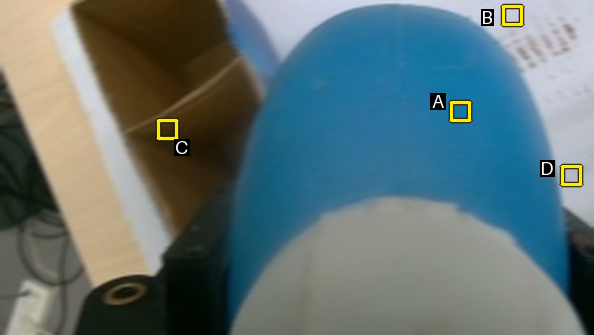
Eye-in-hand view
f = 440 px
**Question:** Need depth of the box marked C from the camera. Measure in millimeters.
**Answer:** Looks like 328 mm.

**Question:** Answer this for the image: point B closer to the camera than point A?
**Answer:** No.

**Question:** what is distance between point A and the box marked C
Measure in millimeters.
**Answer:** About 285 mm apart.

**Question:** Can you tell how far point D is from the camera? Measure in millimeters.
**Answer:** 384 mm.

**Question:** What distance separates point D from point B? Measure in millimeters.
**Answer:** Best guess: 158 mm.

